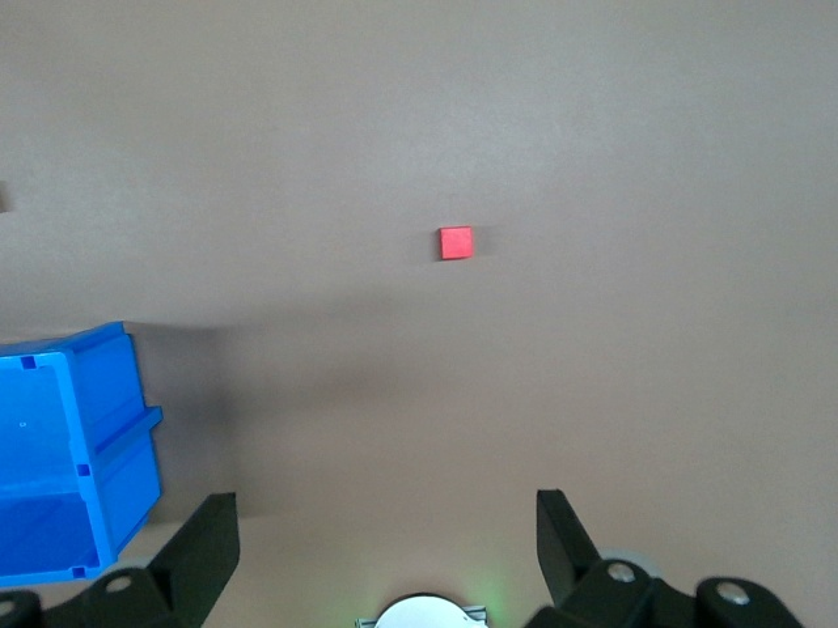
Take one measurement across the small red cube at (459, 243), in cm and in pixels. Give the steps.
Real span ≈ 3.8 cm
Edge pixels: (440, 243), (473, 243)
Apparent span = 473 - 440 = 33 px
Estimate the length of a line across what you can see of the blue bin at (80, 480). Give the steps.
Real span ≈ 25.7 cm
Edge pixels: (81, 332), (81, 577)
Apparent span = 577 - 332 = 245 px
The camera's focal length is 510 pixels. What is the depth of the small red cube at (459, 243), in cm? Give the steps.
Distance from the camera = focal length * real span / apparent span = 510 * 3.8 / 33 = 58.7 cm
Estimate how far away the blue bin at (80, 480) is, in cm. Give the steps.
Distance from the camera = focal length * real span / apparent span = 510 * 25.7 / 245 = 53.5 cm
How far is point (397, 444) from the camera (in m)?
0.667
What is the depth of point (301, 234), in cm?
61.0
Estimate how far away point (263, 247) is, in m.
0.612
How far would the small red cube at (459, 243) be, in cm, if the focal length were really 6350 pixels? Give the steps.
Distance from the camera = focal length * real span / apparent span = 6350 * 3.8 / 33 = 731.2 cm
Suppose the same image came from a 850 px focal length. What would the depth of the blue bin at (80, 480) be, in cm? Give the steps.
Distance from the camera = focal length * real span / apparent span = 850 * 25.7 / 245 = 89.2 cm
